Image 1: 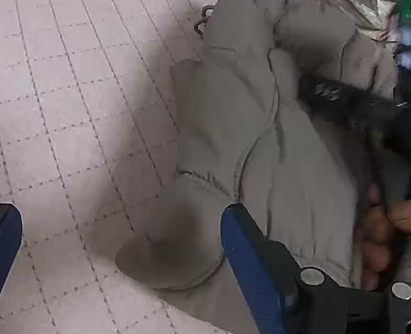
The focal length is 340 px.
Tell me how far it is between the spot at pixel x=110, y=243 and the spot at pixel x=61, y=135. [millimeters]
84 mm.
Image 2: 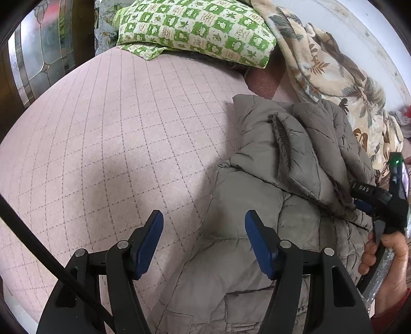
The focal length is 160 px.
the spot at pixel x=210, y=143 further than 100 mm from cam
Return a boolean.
True
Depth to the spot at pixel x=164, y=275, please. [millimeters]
142 mm.
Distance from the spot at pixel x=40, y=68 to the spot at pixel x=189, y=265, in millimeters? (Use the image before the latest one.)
190 mm.
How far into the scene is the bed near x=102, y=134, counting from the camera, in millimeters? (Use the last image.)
211 mm.
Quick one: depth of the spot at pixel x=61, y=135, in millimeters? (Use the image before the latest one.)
219 mm.
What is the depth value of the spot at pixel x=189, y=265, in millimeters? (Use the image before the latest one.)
166 mm.
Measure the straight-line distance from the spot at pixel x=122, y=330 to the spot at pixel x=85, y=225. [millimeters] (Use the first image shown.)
71 mm.
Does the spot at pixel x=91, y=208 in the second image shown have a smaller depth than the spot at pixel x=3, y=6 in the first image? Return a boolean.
True
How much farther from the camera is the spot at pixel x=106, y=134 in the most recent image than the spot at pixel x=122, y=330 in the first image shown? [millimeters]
31 mm.
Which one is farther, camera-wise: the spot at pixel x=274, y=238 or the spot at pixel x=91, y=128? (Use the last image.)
The spot at pixel x=91, y=128.
